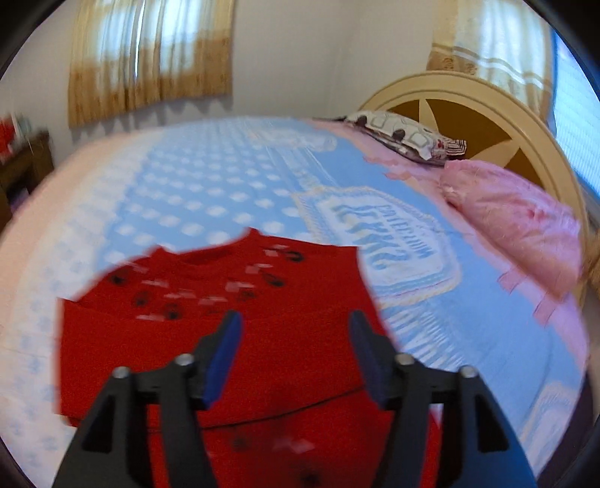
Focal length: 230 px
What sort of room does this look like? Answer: It looks like a bedroom with pale walls and curtained windows.
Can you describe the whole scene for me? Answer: A red garment or cloth with dark and pale markings is laid out on a bed with a light blue printed sheet. Pillows lean near a curved headboard on the right, and there are patterned curtains in the background. The two dark gripper fingers with blue parts reach in from the bottom.
Report the depth difference of the spot at pixel (389,70) with respect to the light blue printed sheet near (225,180). (in centimeters) Round it. Answer: 61 centimeters
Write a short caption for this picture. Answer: A gripper reaches towards red fabric spread across a bed.
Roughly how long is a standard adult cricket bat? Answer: A full-size cricket bat is usually a bit under a metre long, with a legal maximum of about 96.5 cm.
What's the distance from my viewpoint to the patterned pillow near (405,135)? (in centimeters) Round it. Answer: 83 centimeters
Report the point-to-point distance between the light blue printed sheet near (225,180) and the patterned pillow near (405,135). (in centimeters) Round it. Answer: 82 centimeters
